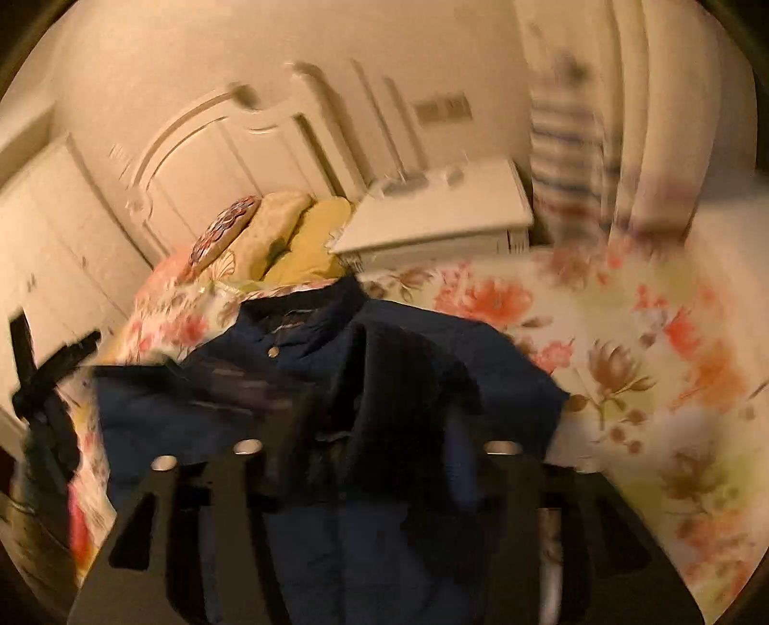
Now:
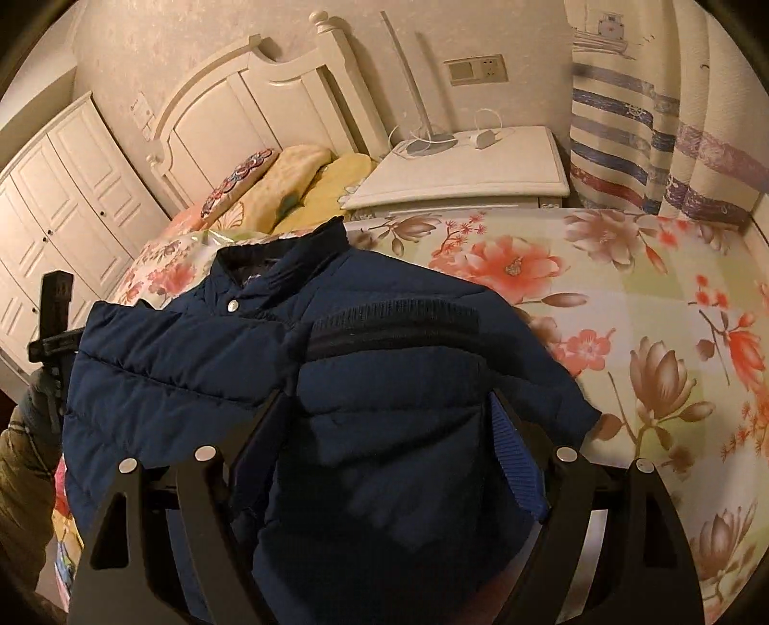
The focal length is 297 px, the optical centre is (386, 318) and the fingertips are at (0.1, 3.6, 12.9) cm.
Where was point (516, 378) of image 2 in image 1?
[507, 383]
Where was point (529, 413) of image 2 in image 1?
[517, 404]
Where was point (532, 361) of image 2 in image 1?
[519, 368]
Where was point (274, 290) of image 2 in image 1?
[315, 337]
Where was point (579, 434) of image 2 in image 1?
[557, 409]
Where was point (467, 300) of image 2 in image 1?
[469, 333]
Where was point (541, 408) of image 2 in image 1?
[529, 396]
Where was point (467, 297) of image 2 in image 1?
[468, 331]
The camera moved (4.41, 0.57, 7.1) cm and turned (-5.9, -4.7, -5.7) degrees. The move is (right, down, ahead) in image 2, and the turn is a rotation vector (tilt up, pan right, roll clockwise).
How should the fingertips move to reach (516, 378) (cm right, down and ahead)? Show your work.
Same point in image 1: (507, 383)
Lens distortion: too large to triangulate
Estimated depth ≈ 12.9 cm
Right of the camera ≈ 6.2 cm
Down from the camera ≈ 2.9 cm
From the fingertips = (right, down, depth) − fingertips = (6.2, 2.9, 12.9) − (0.1, 3.6, 12.9) = (6.1, -0.7, 0.0) cm
Between the fingers? no
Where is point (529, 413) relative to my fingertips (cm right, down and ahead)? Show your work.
Same point in image 1: (517, 404)
Lens distortion: too large to triangulate
Estimated depth ≈ 11.7 cm
Right of the camera ≈ 6.4 cm
Down from the camera ≈ 4.3 cm
From the fingertips = (right, down, depth) − fingertips = (6.4, 4.3, 11.7) − (0.1, 3.6, 12.9) = (6.3, 0.7, -1.2) cm
Between the fingers? no
